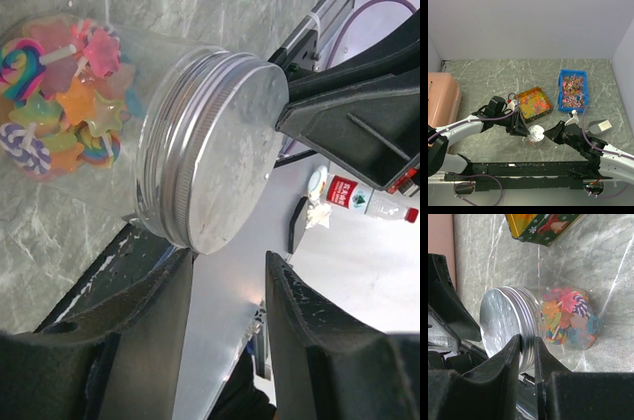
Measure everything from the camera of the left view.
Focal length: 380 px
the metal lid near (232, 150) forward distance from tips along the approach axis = 30 millimetres.
